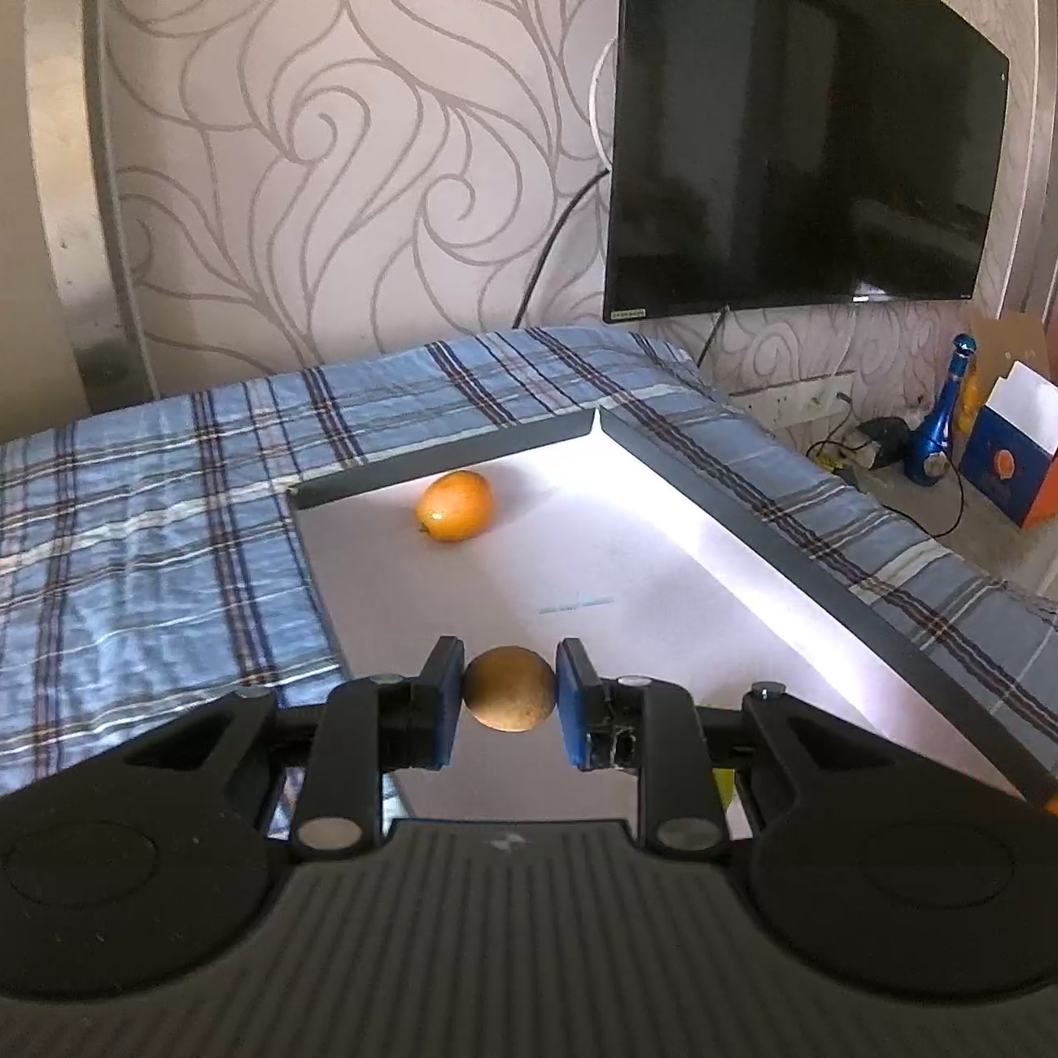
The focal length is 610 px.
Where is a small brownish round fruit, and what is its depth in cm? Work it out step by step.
Pixel: (509, 681)
Edges: (508, 646), (508, 731)
Size in pixels = 731 - 646 = 85 px
Real size ~ 2.0 cm
Distance from the camera = focal length * real size / size in pixels = 610 * 2.0 / 85 = 14.4 cm
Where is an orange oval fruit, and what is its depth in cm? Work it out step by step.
Pixel: (455, 509)
Edges: (420, 525), (490, 490)
Size in pixels = sqrt((490 - 420)**2 + (525 - 490)**2) = 78 px
Real size ~ 3.6 cm
Distance from the camera = focal length * real size / size in pixels = 610 * 3.6 / 78 = 28.2 cm
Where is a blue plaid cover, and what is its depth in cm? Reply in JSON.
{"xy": [75, 585], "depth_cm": 26.1}
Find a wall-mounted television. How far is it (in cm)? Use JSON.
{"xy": [803, 152], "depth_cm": 56.9}
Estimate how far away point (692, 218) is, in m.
0.563
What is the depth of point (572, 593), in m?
0.264
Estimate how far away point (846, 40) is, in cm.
48.9
